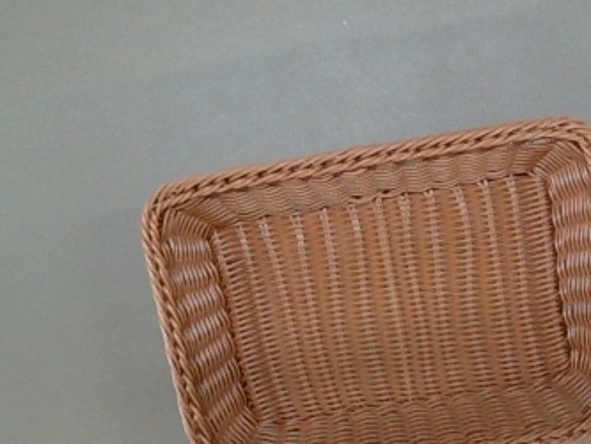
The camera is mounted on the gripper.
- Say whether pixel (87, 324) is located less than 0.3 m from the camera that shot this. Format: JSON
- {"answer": false}
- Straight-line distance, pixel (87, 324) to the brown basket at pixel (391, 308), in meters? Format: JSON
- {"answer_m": 0.251}
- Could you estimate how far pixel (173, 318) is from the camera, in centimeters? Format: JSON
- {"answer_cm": 52.1}
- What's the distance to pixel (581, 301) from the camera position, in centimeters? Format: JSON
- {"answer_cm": 51.2}
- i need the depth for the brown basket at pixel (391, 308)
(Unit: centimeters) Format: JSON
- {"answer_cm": 55.4}
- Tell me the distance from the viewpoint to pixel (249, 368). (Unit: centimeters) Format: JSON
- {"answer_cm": 57.2}
